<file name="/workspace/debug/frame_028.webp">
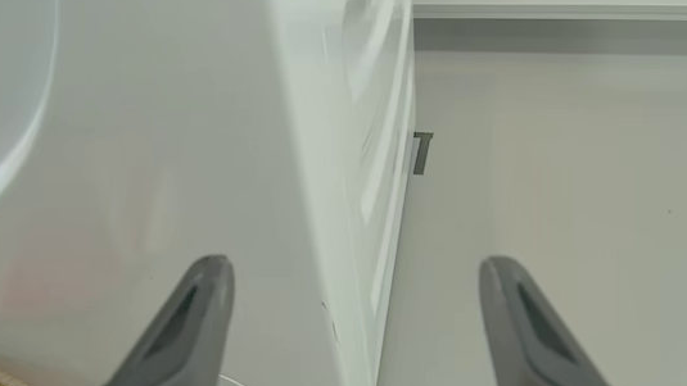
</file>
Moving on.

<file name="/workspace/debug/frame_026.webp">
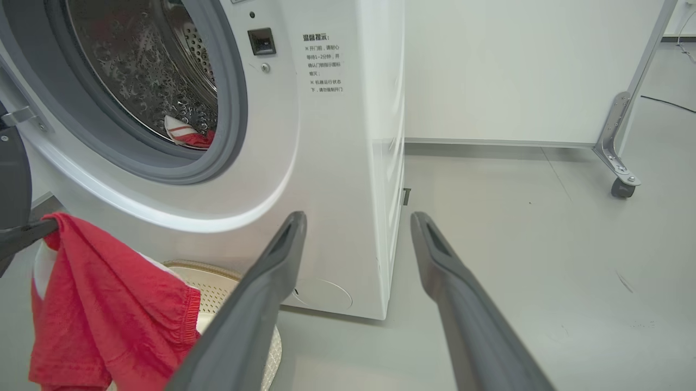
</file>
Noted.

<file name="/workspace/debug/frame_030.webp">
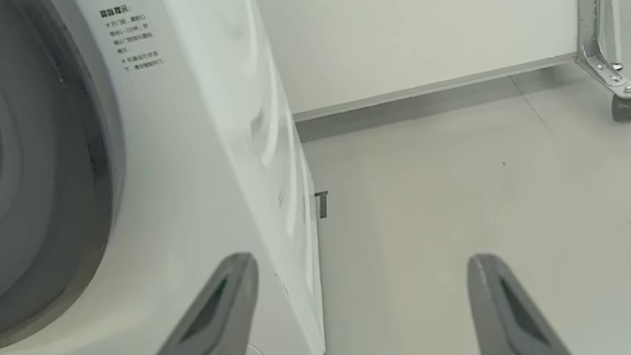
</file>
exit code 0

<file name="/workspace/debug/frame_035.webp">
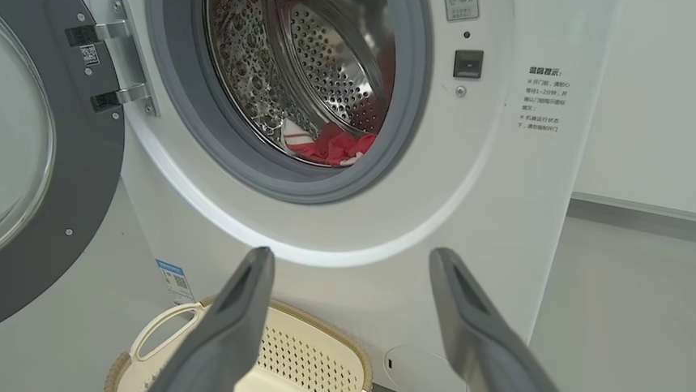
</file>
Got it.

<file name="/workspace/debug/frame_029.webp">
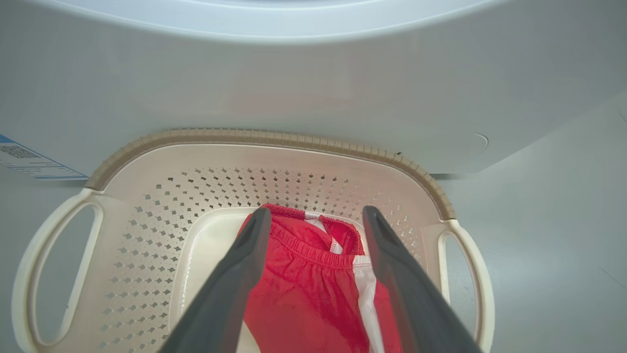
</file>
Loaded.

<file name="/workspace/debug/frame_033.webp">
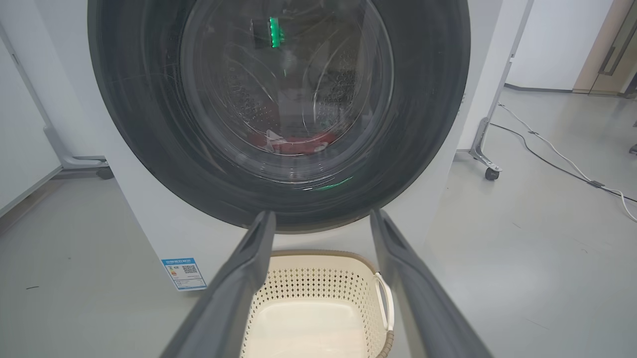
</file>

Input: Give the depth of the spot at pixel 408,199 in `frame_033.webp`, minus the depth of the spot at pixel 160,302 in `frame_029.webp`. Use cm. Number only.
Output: 21.8
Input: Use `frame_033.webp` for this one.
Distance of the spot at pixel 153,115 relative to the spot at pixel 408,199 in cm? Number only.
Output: 42.2
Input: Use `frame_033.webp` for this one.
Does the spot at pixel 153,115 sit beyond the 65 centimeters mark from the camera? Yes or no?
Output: no
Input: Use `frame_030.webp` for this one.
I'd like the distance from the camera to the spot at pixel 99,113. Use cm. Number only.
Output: 36.3
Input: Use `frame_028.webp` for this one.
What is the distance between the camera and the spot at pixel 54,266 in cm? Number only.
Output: 31.0
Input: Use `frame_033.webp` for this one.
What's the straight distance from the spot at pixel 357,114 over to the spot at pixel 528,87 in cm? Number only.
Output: 303.1
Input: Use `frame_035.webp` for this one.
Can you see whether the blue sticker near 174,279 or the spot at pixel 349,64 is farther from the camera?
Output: spot at pixel 349,64
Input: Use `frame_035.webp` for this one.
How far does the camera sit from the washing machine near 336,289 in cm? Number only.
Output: 46.4
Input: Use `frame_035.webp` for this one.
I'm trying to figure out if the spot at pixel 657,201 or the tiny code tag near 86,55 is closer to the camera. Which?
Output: tiny code tag near 86,55
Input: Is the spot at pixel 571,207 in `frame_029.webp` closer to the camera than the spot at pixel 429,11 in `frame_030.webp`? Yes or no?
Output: yes
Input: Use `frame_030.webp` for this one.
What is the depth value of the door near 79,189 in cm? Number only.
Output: 38.6
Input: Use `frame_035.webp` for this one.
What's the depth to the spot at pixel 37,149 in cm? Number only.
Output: 37.4
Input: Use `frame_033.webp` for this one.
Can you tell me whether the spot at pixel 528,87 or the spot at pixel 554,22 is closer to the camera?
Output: spot at pixel 554,22
